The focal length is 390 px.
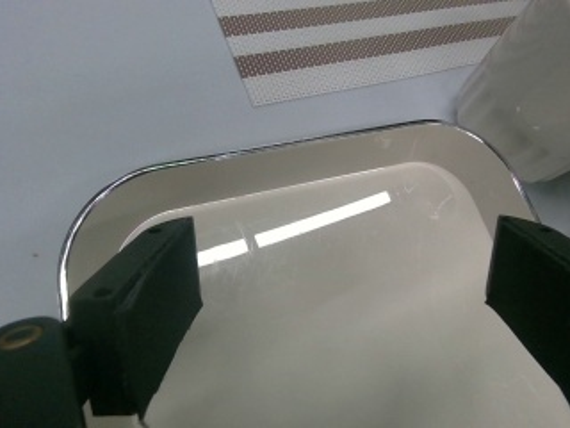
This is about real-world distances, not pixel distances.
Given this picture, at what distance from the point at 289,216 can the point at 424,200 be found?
0.056 metres

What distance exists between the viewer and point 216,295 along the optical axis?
0.131 meters

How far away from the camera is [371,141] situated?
13.7 cm

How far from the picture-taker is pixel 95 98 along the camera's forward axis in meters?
0.151

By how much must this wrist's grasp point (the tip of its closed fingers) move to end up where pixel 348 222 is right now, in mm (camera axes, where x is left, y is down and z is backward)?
(-8, -5, -34)

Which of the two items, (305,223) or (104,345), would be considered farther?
(305,223)

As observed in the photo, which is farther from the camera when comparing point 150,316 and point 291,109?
point 291,109

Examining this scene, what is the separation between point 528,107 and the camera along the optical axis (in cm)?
13.5

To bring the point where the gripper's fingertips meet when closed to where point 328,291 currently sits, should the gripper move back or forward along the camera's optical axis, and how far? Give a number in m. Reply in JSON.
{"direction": "forward", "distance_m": 0.024}

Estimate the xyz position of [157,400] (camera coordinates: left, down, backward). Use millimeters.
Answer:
(38, 56, -117)

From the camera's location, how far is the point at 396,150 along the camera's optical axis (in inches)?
5.74

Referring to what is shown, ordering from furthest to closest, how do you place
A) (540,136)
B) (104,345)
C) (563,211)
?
(563,211)
(540,136)
(104,345)

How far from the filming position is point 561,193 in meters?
0.170

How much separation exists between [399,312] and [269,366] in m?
0.050

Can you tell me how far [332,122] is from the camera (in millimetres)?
164

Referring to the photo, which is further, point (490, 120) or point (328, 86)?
point (328, 86)

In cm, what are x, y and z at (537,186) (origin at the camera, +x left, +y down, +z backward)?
(-11.5, -1.3, -16.9)

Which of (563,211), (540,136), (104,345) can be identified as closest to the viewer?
(104,345)

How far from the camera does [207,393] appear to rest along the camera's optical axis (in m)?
0.120

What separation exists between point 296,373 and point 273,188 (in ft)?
0.212

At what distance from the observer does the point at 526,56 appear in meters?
0.129

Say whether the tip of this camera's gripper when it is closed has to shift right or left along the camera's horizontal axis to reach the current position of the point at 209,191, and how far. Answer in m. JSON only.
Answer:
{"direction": "left", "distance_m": 0.042}

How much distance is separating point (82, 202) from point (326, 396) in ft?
0.344

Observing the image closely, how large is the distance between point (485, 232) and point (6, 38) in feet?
0.662

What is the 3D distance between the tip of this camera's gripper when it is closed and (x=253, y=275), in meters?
0.037

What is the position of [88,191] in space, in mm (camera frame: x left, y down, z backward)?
(68, -8, -138)

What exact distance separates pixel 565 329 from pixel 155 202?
0.114 meters
